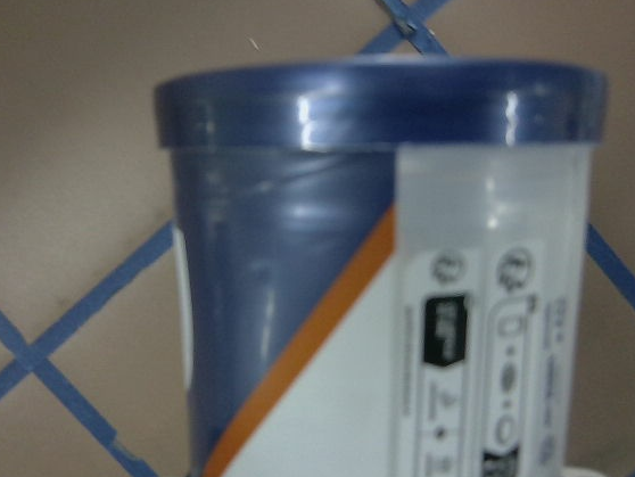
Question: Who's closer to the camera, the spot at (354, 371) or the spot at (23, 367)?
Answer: the spot at (354, 371)

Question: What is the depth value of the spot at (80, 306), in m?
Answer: 0.248m

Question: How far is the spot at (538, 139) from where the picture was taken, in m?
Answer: 0.112m

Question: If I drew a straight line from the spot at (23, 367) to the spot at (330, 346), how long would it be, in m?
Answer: 0.211m

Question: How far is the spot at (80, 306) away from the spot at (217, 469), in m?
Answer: 0.168m

